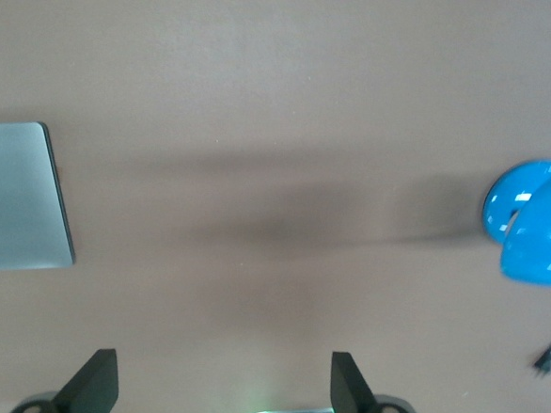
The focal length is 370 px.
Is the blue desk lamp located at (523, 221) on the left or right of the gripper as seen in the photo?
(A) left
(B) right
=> (B) right
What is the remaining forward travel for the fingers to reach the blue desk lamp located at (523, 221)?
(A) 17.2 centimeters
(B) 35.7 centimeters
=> (A) 17.2 centimeters
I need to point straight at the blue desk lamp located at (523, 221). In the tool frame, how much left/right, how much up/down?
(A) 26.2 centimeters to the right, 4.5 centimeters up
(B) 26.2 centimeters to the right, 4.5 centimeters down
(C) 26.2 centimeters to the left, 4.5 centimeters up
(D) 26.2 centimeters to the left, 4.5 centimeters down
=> (A) 26.2 centimeters to the right, 4.5 centimeters up
